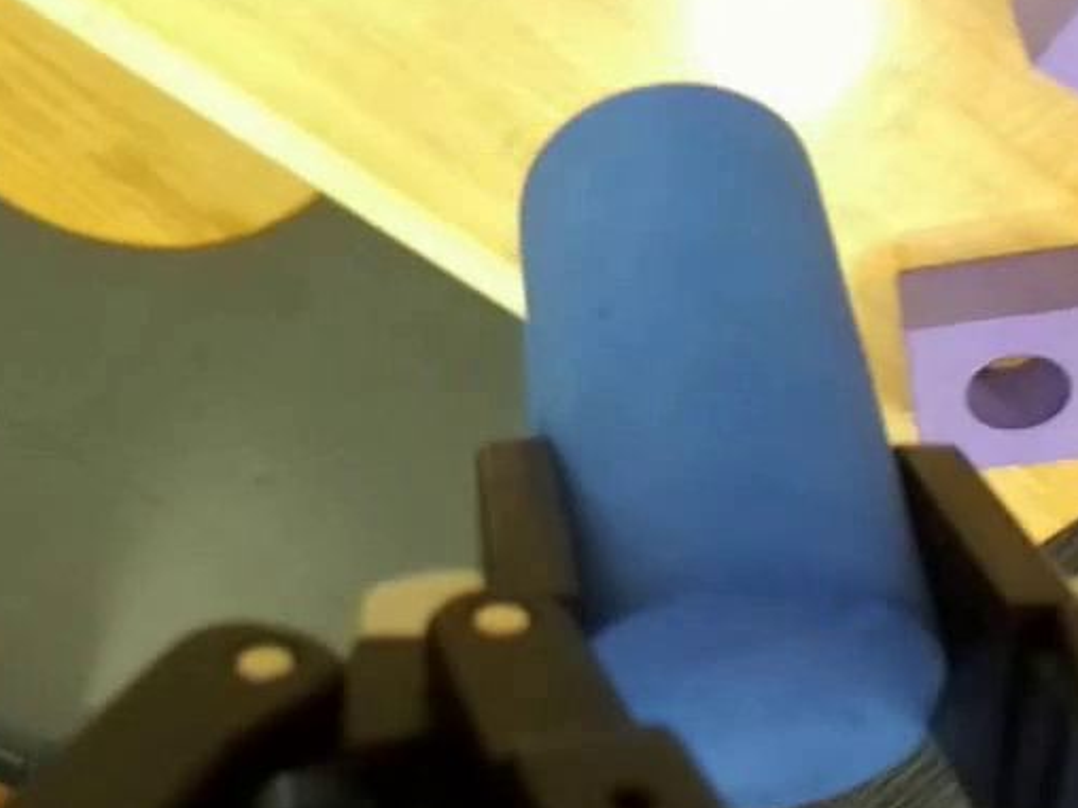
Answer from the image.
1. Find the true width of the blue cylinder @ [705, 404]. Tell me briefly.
It's about 3.4 cm across.
